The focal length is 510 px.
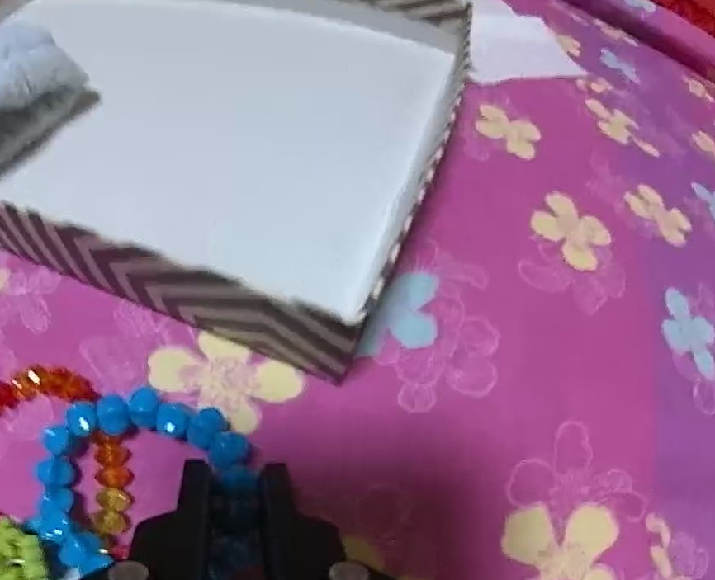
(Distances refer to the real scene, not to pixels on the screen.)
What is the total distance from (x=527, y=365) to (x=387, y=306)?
0.173 ft

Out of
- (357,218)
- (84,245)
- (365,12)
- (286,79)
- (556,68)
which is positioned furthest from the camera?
(556,68)

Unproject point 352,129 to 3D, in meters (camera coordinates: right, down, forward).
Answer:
(0.001, -0.072, 0.220)

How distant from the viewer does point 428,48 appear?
276 mm

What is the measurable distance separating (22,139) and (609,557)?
0.932 feet

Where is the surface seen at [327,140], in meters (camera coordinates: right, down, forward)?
(-0.011, -0.065, 0.213)

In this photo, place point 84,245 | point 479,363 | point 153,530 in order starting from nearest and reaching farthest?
point 153,530, point 84,245, point 479,363

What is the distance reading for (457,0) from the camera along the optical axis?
0.250 metres

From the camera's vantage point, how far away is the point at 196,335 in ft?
0.505

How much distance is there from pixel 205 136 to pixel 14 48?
9.9cm

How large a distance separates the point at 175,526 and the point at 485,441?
0.324 ft

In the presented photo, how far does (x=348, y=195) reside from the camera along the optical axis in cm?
19.6

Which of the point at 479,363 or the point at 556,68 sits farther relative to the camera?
the point at 556,68

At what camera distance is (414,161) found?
8.37 inches

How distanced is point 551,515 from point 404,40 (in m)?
0.258

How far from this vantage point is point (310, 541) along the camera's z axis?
0.087m

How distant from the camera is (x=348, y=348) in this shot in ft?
0.426

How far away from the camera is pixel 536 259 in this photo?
0.642ft

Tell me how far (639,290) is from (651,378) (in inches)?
1.64

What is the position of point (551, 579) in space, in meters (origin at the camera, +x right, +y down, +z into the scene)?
(0.064, 0.082, 0.126)

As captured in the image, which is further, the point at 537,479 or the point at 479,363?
the point at 479,363

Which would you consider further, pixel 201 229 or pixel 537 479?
pixel 201 229

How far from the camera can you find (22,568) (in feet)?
0.304
